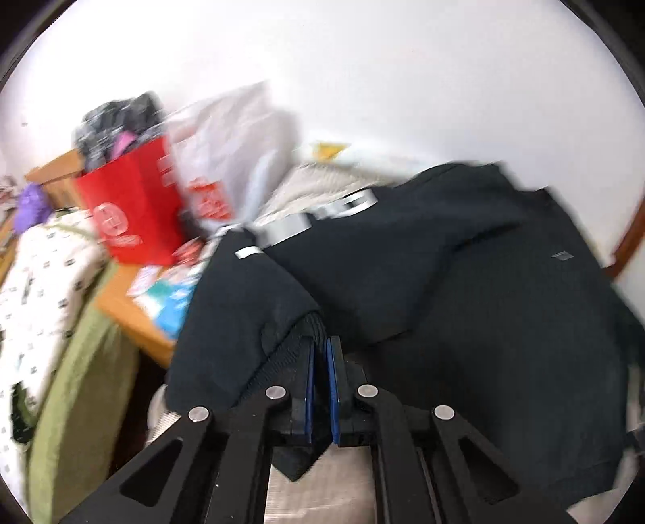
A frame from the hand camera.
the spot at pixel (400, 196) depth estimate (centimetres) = 34.1
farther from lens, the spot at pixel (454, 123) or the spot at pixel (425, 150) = spot at pixel (425, 150)
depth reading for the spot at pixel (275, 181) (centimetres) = 45.5
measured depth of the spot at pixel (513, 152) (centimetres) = 34.5
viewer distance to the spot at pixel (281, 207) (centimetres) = 35.0
